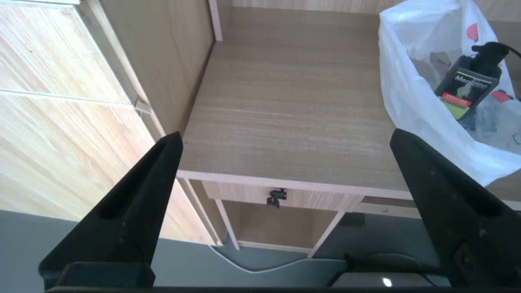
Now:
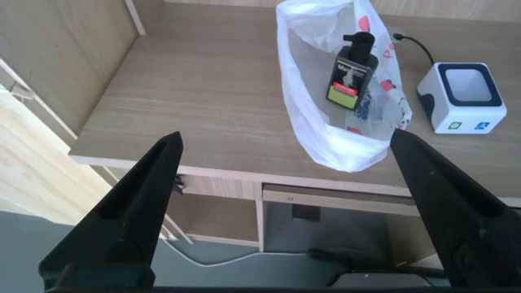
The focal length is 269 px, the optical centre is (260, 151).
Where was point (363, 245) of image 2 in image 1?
[412, 251]
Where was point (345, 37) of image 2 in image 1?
[473, 48]
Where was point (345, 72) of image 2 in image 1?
[463, 83]
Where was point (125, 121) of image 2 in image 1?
[225, 133]
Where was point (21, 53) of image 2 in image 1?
[145, 66]
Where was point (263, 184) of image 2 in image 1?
[365, 197]
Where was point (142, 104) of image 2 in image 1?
[238, 115]
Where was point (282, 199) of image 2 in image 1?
[375, 212]
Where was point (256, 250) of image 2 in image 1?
[304, 256]
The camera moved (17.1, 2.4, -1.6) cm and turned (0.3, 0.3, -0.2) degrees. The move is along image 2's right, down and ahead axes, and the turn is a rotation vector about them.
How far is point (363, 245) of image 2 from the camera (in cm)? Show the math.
Match in image 1: (412, 251)
Lens distortion: small
With the camera's turn undone = (412, 251) rotated by (-0.3, -0.3, 0.2) degrees = (410, 253)
Shift in x = 410 - 363 = 47 px
Pixels from centre = 410 - 260 = 150 px
Depth = (focal length · move right - pixels from centre · move ahead) / shift = (269 · 17.1 - 150 · (-1.6)) / 47 = (4599.9 - (-240)) / 47 = 4839.9 / 47 = 103.0 cm
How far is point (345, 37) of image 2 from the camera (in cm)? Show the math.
Match in image 1: (473, 48)
Lens distortion: small
With the camera's turn undone = (473, 48) rotated by (-0.3, -0.3, 0.2) degrees = (471, 51)
Shift in x = 471 - 345 = 126 px
Pixels from centre = 471 - 260 = 211 px
Depth = (focal length · move right - pixels from centre · move ahead) / shift = (269 · 17.1 - 211 · (-1.6)) / 126 = (4599.9 - (-337.6)) / 126 = 4937.5 / 126 = 39.2 cm
